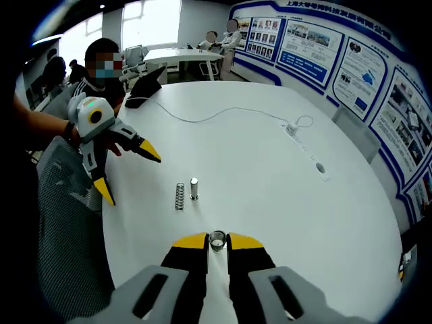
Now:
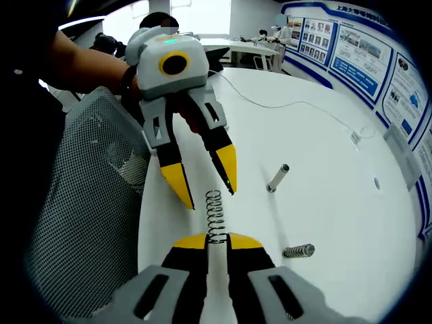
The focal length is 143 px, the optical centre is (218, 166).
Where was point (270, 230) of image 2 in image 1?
[197, 231]
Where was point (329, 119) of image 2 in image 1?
[262, 119]
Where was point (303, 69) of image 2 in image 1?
[250, 68]
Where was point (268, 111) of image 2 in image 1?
[196, 125]
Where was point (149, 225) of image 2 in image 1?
[110, 240]
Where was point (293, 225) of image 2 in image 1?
[218, 225]
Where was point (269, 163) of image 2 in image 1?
[193, 175]
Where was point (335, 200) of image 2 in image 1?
[263, 196]
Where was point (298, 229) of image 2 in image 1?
[223, 227]
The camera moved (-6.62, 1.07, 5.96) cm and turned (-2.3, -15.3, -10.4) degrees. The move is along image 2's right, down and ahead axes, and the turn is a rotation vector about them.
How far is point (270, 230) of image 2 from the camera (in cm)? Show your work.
Match in image 1: (197, 231)
Lens distortion: too large to triangulate
Depth by eye: about 17.7 cm
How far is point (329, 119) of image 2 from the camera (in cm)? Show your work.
Match in image 1: (262, 119)
Lens distortion: too large to triangulate
Depth by eye: about 36.3 cm
